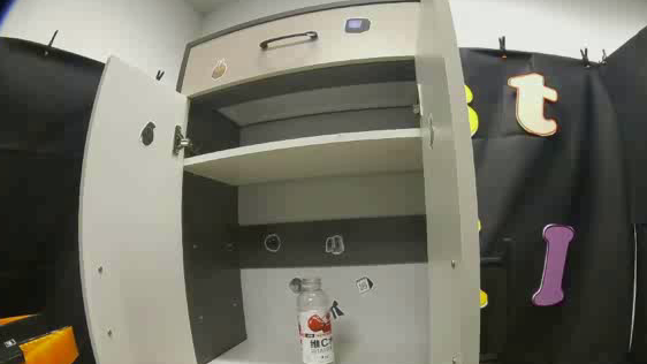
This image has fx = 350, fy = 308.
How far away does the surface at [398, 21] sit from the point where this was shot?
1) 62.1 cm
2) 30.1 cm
1)
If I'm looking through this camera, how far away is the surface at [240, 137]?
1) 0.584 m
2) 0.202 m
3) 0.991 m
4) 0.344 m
3)
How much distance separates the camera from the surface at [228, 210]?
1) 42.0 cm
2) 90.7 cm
2)
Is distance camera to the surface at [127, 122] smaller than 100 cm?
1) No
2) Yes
2)
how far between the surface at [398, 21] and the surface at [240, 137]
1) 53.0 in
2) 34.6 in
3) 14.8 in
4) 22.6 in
4)
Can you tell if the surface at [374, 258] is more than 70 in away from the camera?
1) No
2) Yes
1)
